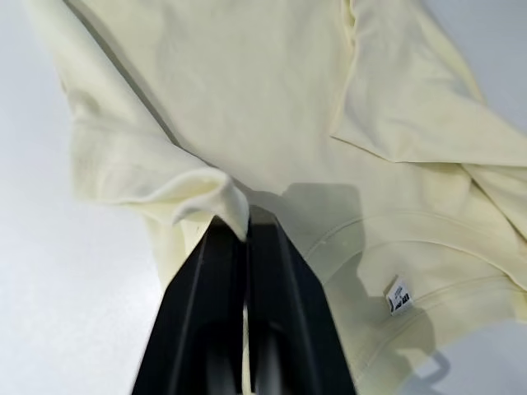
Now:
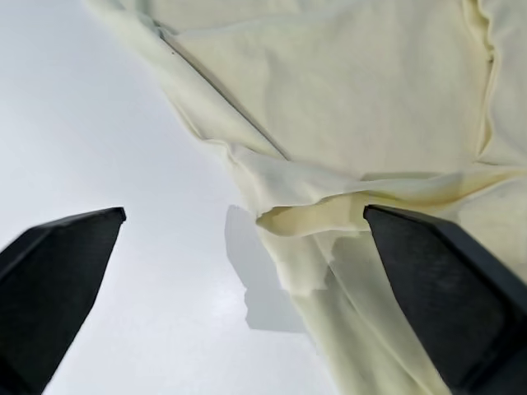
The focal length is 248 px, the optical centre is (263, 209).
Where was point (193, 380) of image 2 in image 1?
[37, 325]
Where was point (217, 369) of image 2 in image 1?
[67, 313]
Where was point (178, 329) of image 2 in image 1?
[26, 274]
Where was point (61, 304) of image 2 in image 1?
on the gripper
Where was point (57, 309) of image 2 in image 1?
on the gripper
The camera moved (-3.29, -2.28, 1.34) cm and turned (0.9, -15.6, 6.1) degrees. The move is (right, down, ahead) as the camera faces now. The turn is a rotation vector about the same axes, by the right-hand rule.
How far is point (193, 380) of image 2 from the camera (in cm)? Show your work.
Same point in image 1: (37, 325)
Lens distortion: small
With the camera's turn undone = (37, 325) rotated by (-0.9, 15.6, -6.1) degrees = (148, 326)
Disparity in y = 326 - 380 = -54 px
Pixels from centre = 326 - 209 = 117 px
Depth = (focal length * move down - pixels from centre * move ahead) / disparity = (248 * (-2.28) - 117 * 1.34) / (-54) = (-565.44 - 156.78) / (-54) = -722.22 / (-54) = 13.4 cm
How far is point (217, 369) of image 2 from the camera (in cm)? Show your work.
Same point in image 1: (67, 313)
Lens distortion: small
With the camera's turn undone = (67, 313) rotated by (-0.9, 15.6, -6.1) degrees = (168, 316)
Disparity in y = 316 - 369 = -53 px
Pixels from centre = 316 - 209 = 107 px
Depth = (focal length * move down - pixels from centre * move ahead) / disparity = (248 * (-2.28) - 107 * 1.34) / (-53) = (-565.44 - 143.38) / (-53) = -708.82 / (-53) = 13.4 cm
